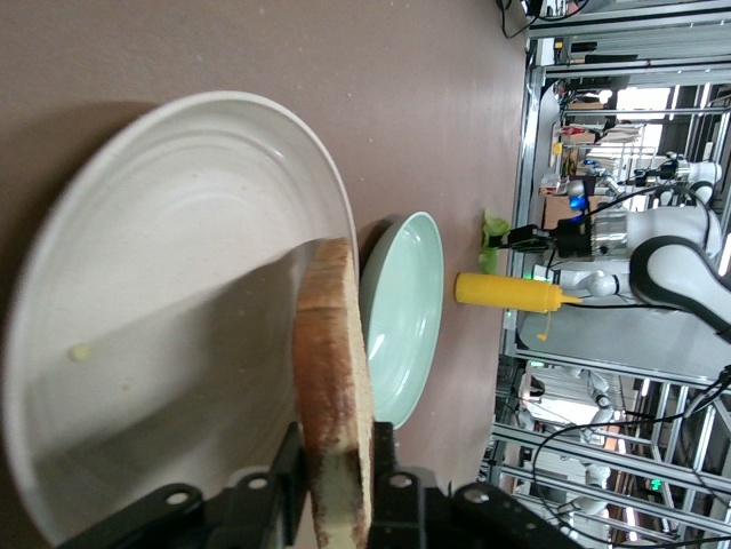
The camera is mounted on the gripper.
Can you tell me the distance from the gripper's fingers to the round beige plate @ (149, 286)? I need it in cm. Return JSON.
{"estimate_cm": 9.4}
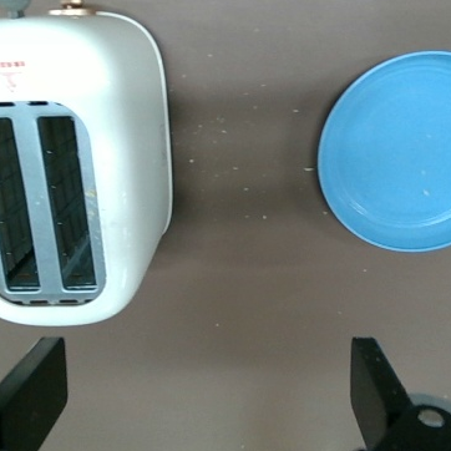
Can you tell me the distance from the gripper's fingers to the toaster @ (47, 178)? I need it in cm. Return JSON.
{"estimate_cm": 20.8}
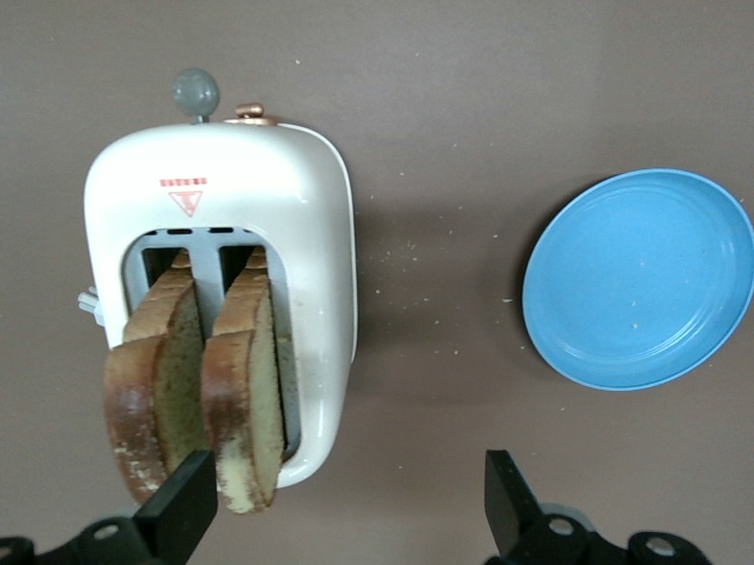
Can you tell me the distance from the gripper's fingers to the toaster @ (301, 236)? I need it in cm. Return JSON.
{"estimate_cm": 11.7}
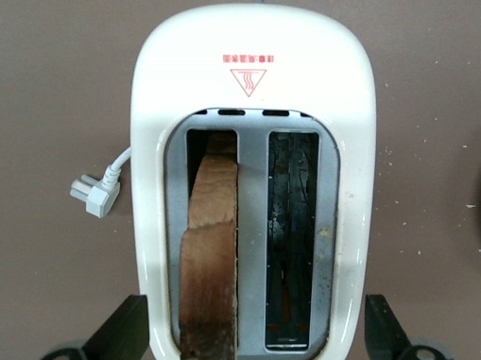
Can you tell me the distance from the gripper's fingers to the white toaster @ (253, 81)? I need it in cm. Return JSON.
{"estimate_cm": 10.1}
